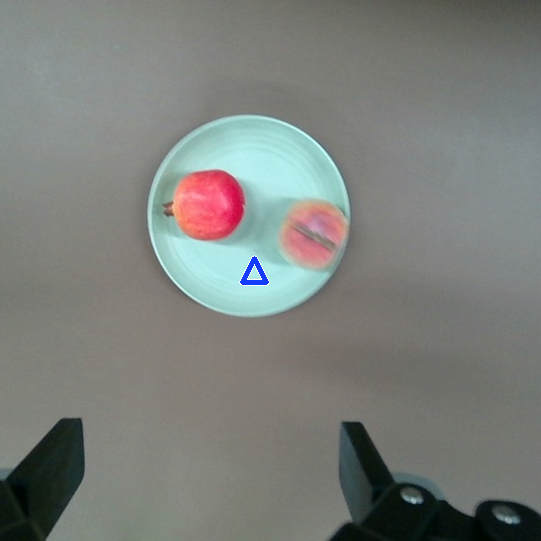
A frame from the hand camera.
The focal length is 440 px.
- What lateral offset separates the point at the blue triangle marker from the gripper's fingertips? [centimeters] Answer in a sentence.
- The lateral offset of the point at the blue triangle marker from the gripper fingertips is 2.6 centimeters right.
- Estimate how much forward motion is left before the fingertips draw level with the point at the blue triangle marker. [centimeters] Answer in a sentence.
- The approach-axis offset between the TCP and the point at the blue triangle marker is 36.5 centimeters.
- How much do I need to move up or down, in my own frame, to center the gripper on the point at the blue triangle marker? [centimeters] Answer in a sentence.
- The up/down move of the end effector in its own frame that lines it up with the point at the blue triangle marker is 1.9 centimeters up.
